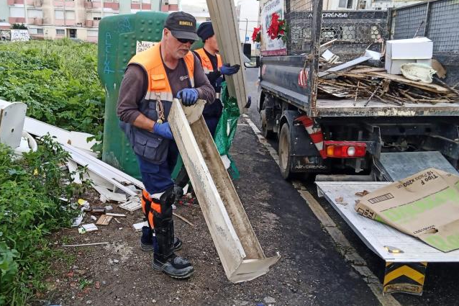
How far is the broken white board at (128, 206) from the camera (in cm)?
430.9
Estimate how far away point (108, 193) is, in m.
4.449
